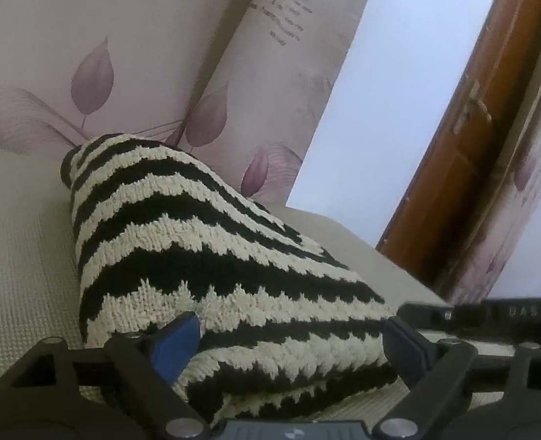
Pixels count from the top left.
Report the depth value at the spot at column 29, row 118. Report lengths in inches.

14

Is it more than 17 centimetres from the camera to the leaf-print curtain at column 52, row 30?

Yes

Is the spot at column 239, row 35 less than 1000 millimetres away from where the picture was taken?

Yes

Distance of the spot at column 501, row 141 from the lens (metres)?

1.09

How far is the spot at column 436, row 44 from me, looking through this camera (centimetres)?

69

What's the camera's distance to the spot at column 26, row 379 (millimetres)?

69

